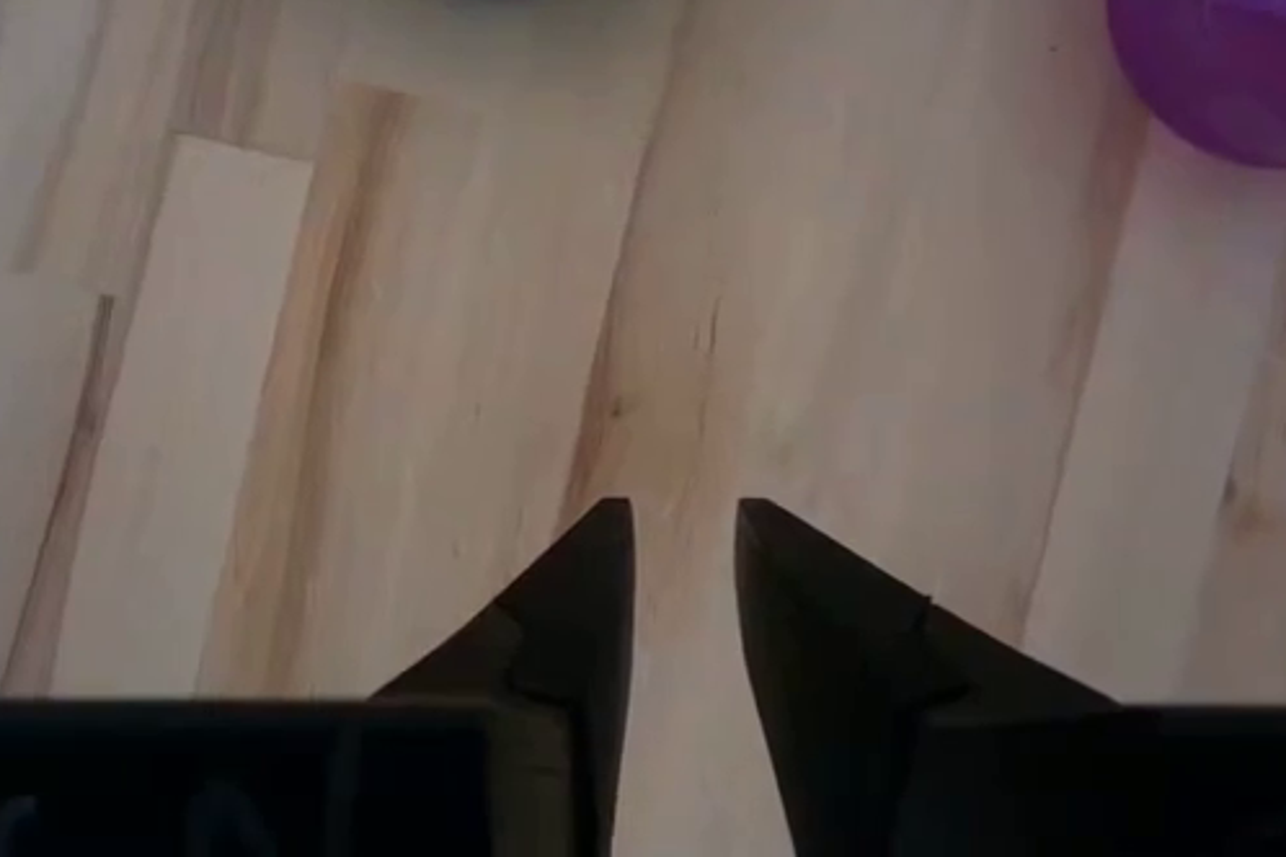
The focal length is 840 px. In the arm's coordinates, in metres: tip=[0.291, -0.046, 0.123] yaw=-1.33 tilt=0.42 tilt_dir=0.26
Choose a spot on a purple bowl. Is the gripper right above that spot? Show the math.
Purple bowl: pixel (1274, 29)
Where the gripper would land: (660, 498)
Offset right in the picture ≈ 0.174 m
Offset up in the picture ≈ 0.132 m
Picture right, in the arm's axes = (cos(yaw), sin(yaw)) = (cos(-1.33), sin(-1.33)) = (0.238, -0.971)
Picture up, in the arm's axes = (-sin(yaw), cos(yaw)) = (0.971, 0.238)
Move = offset right * picture right + offset up * picture up = 0.174 * (0.238, -0.971) + 0.132 * (0.971, 0.238) = (0.170, -0.138) m
New position = tip + move = (0.291, -0.046) + (0.170, -0.138) = (0.461, -0.184) m
Length of the move = sqrt(0.170^2 + (-0.138)^2) = 0.219 m
Lined up (within 0.02 m)? 0.219 >= 0.02, so no
